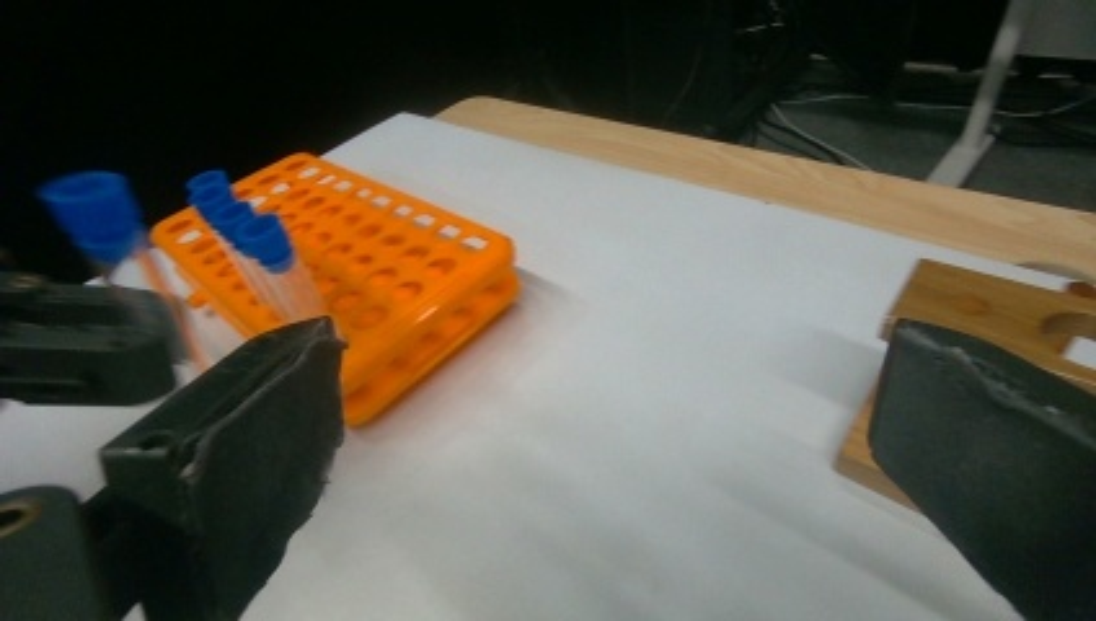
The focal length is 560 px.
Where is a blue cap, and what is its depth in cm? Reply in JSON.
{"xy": [89, 200], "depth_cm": 14.0}
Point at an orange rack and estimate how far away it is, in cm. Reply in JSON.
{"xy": [409, 265], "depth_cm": 29.7}
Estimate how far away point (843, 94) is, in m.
1.779
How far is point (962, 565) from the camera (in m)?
0.191
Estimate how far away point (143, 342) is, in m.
0.157
